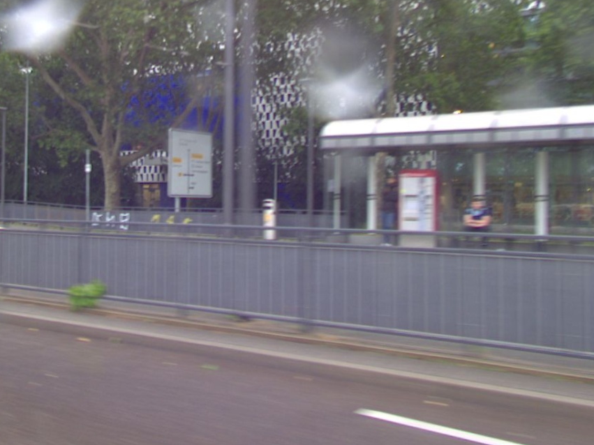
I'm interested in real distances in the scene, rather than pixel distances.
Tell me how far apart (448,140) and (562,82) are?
1235 cm

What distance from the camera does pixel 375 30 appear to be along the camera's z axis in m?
26.3

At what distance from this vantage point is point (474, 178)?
61.0 ft

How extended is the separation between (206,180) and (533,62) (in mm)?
15672

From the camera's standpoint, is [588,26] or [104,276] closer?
[104,276]

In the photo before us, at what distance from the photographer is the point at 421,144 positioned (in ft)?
62.6

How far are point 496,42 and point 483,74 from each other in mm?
3913

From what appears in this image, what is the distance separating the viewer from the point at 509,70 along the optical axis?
106ft

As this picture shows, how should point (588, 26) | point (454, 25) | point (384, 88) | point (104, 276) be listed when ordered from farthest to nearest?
point (454, 25) → point (384, 88) → point (588, 26) → point (104, 276)

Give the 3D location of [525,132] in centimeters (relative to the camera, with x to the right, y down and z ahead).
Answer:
(484, -192, 1625)

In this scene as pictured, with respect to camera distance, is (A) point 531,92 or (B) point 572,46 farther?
(A) point 531,92

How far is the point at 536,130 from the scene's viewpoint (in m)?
16.2

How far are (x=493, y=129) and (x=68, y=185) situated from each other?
42197mm

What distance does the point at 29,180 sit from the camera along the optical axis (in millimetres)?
53242

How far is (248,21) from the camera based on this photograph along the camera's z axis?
6857mm

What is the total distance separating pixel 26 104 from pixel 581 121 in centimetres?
3902

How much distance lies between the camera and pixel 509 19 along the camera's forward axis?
3335 cm

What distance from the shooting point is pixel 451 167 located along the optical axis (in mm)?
18728

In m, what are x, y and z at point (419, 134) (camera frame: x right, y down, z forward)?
(2.82, -2.05, 17.23)

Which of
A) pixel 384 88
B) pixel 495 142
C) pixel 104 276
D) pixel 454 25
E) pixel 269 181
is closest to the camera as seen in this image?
pixel 104 276

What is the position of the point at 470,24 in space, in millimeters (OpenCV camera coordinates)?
(8383, -9624, 36307)

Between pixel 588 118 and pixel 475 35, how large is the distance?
71.4ft

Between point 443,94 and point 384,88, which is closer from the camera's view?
point 384,88
